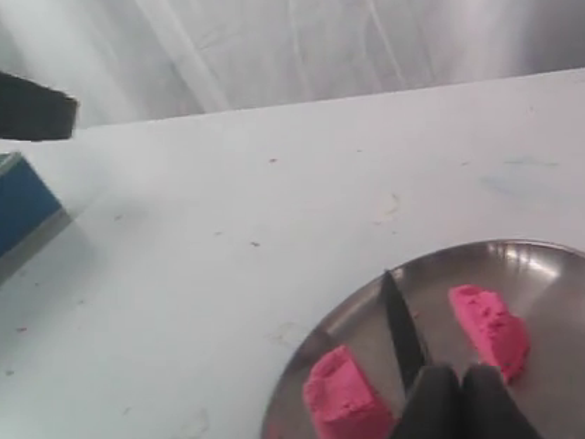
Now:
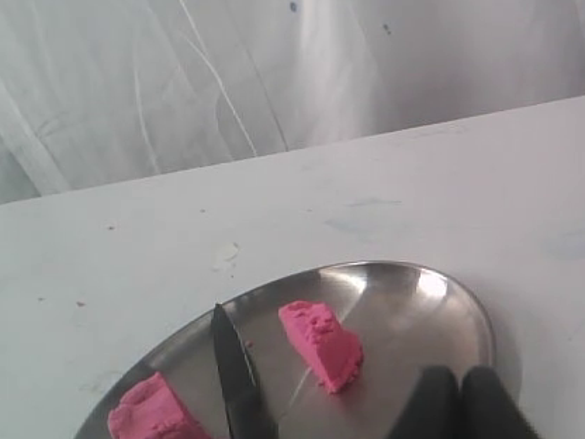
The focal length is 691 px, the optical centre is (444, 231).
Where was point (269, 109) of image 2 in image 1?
[418, 34]
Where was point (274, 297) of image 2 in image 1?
[441, 268]
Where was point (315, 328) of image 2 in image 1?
[489, 323]
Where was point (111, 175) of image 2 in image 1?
[264, 88]
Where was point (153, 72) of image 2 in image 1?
out of view
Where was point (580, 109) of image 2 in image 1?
out of view
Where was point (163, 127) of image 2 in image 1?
[314, 46]
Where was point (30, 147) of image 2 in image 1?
[190, 58]
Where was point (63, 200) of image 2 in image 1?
[225, 118]
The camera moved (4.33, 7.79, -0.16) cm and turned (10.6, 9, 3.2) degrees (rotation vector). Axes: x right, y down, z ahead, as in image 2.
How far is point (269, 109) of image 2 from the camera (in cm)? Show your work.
In image 1: (418, 34)
Lens distortion: small
With the camera's turn undone = (418, 34) rotated by (-10.6, -9, -3.2) degrees = (303, 169)
Parallax in y = 169 - 109 = 60 px
Pixels from centre = 169 - 231 = -62 px
Depth = (focal length * move down - pixels from centre * move ahead) / parallax = (691 * 7.79 - (-62) * (-0.16)) / 60 = (5382.89 - 9.92) / 60 = 5372.97 / 60 = 89.5 cm
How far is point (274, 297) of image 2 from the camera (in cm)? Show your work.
In image 1: (441, 268)
Lens distortion: small
With the camera's turn undone = (441, 268) rotated by (-10.6, -9, -3.2) degrees = (335, 404)
Parallax in y = 404 - 297 = 107 px
Pixels from centre = 404 - 231 = 173 px
Depth = (focal length * move down - pixels from centre * move ahead) / parallax = (691 * 7.79 - 173 * (-0.16)) / 107 = (5382.89 - (-27.68)) / 107 = 5410.57 / 107 = 50.6 cm
